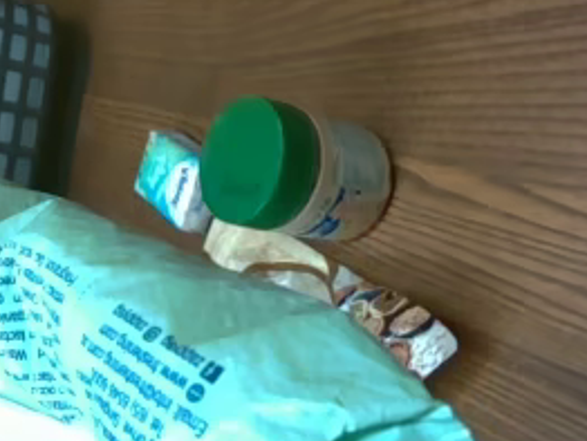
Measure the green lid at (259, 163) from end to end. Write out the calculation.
True span ≈ 6.0 cm
Endpoints: (246, 224), (273, 101)
Span in the image = sqrt((273 - 246)^2 + (224 - 101)^2) = 126 px
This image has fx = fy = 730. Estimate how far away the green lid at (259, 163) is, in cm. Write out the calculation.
Depth = focal length * true span / span in the image = 730 * 6.0 / 126 = 34.8 cm
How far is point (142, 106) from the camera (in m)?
0.61
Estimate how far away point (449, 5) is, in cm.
37.8
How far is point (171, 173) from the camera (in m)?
0.51
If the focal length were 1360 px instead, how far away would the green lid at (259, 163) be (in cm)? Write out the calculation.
Depth = focal length * true span / span in the image = 1360 * 6.0 / 126 = 64.8 cm
